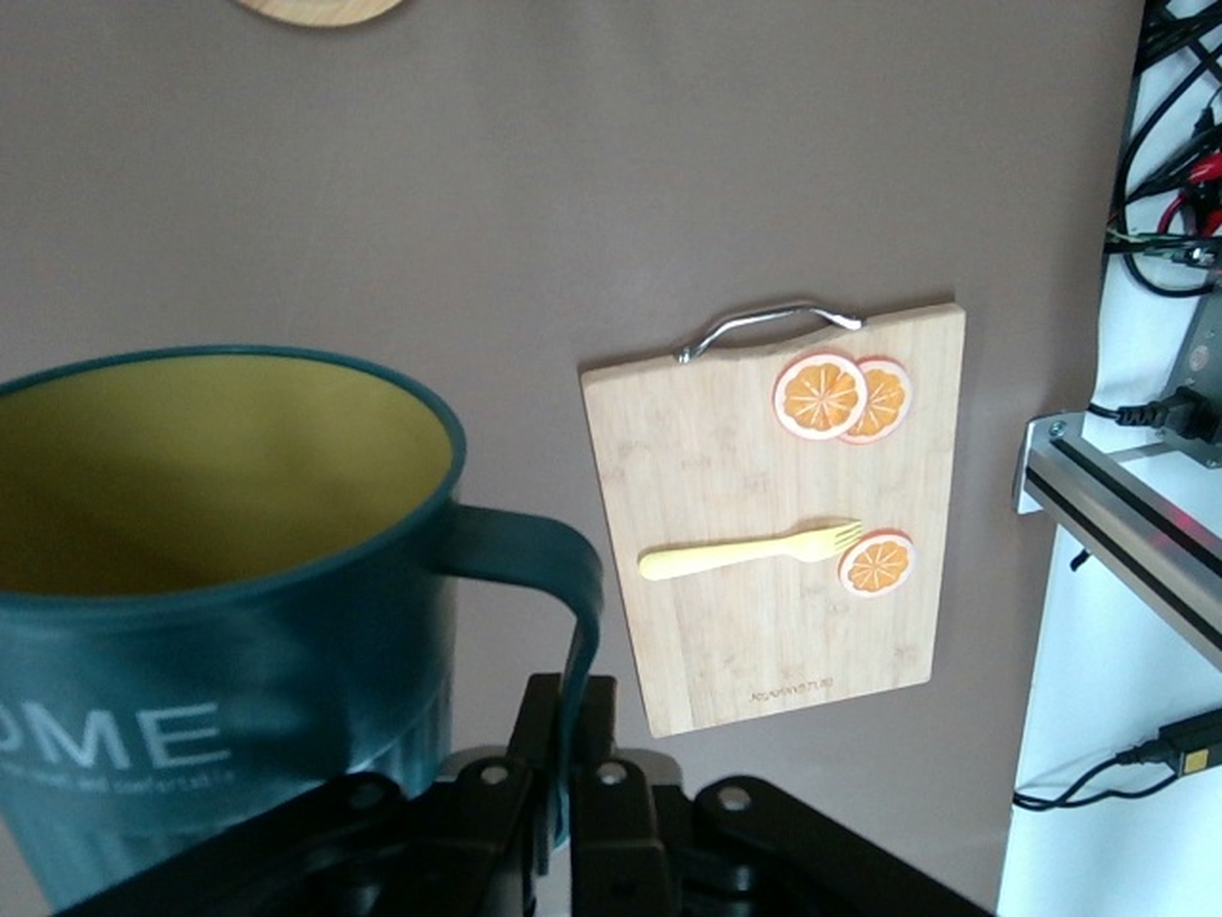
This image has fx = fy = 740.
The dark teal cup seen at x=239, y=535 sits 0.16 m from the camera.
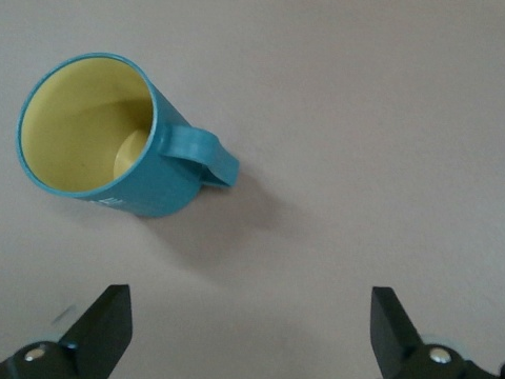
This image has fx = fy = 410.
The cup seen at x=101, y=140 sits 0.29 m from the camera.
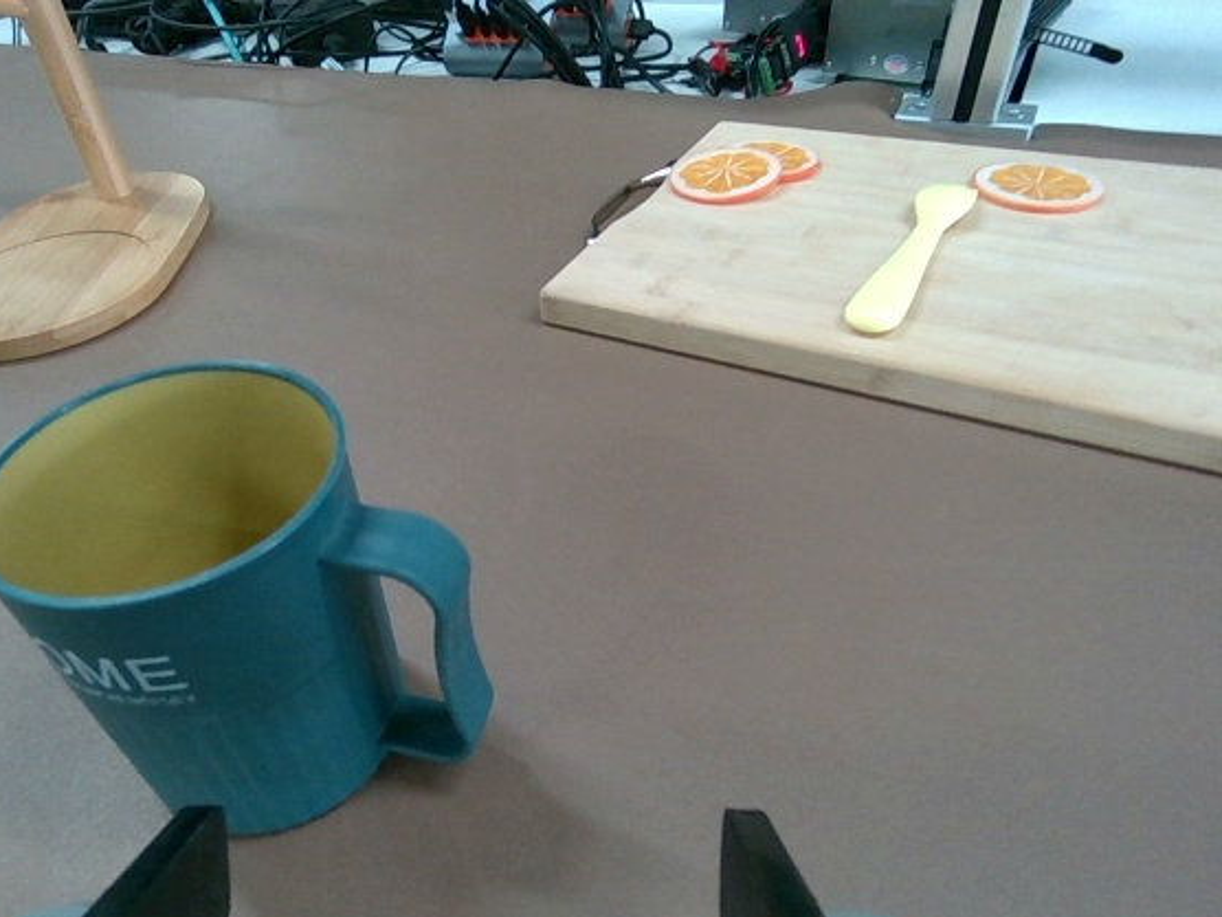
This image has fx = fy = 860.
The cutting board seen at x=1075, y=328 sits 0.34 m from the camera.
